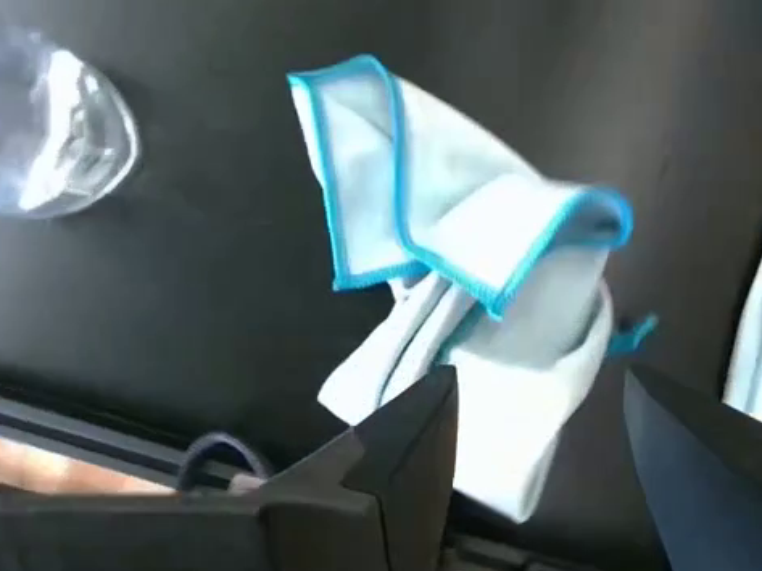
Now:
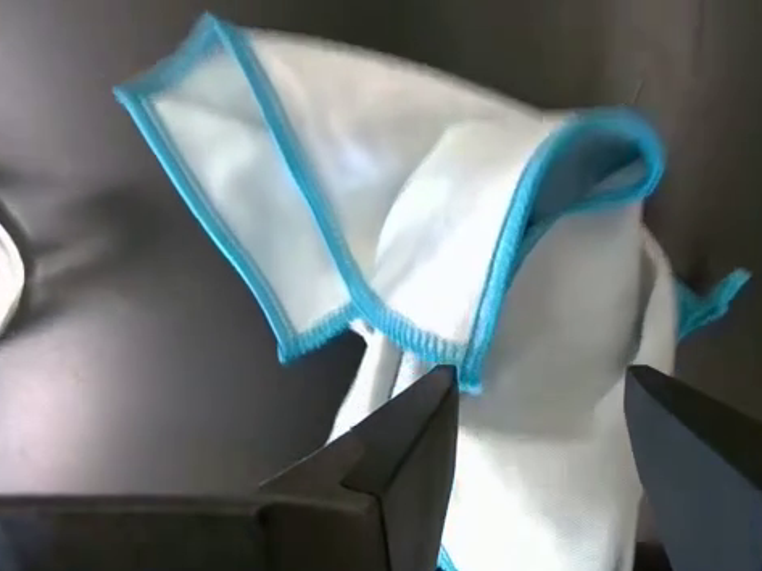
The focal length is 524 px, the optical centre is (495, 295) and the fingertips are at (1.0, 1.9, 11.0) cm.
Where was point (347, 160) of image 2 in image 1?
[432, 173]
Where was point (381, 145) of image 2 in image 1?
[456, 171]
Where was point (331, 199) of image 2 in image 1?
[411, 194]
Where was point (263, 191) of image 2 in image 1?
[366, 173]
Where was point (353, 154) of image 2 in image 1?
[438, 170]
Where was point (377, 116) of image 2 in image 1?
[462, 152]
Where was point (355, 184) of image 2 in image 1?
[429, 190]
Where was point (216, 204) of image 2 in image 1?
[336, 168]
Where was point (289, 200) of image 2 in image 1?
[379, 186]
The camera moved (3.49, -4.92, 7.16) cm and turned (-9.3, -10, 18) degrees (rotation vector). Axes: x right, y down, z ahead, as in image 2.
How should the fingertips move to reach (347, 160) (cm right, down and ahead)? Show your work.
Same point in image 1: (432, 173)
Lens distortion: small
Without the rotation = (432, 173) rotated by (9.3, 10, -18) degrees = (472, 95)
Parallax in x = 472 - 347 = 125 px
Pixels from centre = 472 - 495 = -23 px
Depth = (focal length × move right - pixels from centre × move ahead) / parallax = (524 × 3.49 - (-23) × 7.16) / 125 = (1828.76 - (-164.68)) / 125 = 1993.44 / 125 = 15.9 cm
Right of the camera = (x - centre x) × depth / focal length = (347 - 495) × 15.9 / 524 = -4.5 cm
Down from the camera = (y - centre y) × depth / focal length = (160 - 295) × 15.9 / 524 = -4.1 cm
From the fingertips = (right, down, depth) - fingertips = (-4.5, -4.1, 15.9) - (1.0, 1.9, 11.0) = (-5.5, -6.0, 4.9) cm
Between the fingers? no
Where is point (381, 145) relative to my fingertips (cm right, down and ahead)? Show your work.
Same point in image 1: (456, 171)
Lens distortion: small
Without the rotation = (456, 171) rotated by (9.3, 10, -18) degrees = (495, 84)
Parallax in x = 495 - 381 = 114 px
Pixels from centre = 495 - 495 = 0 px
Depth = (focal length × move right - pixels from centre × move ahead) / parallax = (524 × 3.49 - 0 × 7.16) / 114 = (1828.76 - 0) / 114 = 1828.76 / 114 = 16.0 cm
Right of the camera = (x - centre x) × depth / focal length = (381 - 495) × 16.0 / 524 = -3.5 cm
Down from the camera = (y - centre y) × depth / focal length = (145 - 295) × 16.0 / 524 = -4.6 cm
From the fingertips = (right, down, depth) - fingertips = (-3.5, -4.6, 16.0) - (1.0, 1.9, 11.0) = (-4.5, -6.5, 5.0) cm
Between the fingers? no
